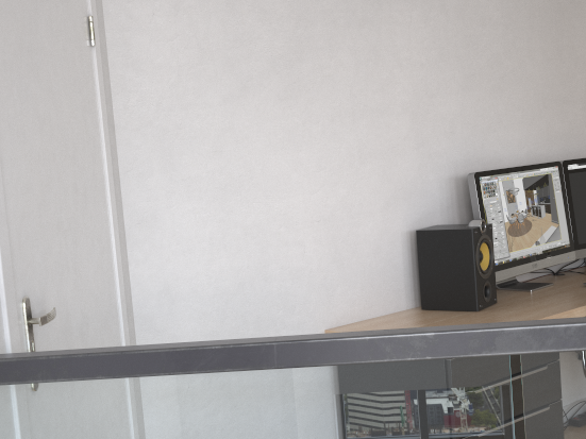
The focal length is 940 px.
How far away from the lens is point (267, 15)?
3409 mm

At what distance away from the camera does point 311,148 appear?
11.6 feet

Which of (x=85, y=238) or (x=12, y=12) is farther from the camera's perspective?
(x=85, y=238)

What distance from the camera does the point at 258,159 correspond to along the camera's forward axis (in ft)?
11.1

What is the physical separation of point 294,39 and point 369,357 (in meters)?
2.04

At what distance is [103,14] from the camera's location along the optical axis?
2.97 metres

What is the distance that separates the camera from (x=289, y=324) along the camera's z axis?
348 cm

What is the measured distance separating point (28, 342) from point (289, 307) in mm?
1530

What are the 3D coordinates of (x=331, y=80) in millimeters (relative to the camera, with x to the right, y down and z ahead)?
(144, -529, 3613)

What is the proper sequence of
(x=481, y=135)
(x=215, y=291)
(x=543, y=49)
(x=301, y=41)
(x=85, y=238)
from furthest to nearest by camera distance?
(x=543, y=49) > (x=481, y=135) > (x=301, y=41) > (x=215, y=291) > (x=85, y=238)

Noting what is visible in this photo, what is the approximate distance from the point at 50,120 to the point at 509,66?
258cm

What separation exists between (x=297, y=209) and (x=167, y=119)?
0.64 metres

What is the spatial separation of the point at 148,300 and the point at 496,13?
7.12 feet

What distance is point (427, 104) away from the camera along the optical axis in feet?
13.0

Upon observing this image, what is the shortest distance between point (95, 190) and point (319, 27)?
1268 millimetres

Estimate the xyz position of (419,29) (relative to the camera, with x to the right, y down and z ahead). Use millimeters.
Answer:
(519, -783, 3940)

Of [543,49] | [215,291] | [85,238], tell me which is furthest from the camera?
[543,49]

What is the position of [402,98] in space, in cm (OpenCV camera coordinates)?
(44, -49, 387)

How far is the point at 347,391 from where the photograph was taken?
169 cm

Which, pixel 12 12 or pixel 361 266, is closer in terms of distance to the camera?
pixel 12 12

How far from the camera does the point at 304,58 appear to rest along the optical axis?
11.6 ft

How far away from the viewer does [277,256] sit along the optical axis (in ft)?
11.3

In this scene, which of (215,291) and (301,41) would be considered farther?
(301,41)
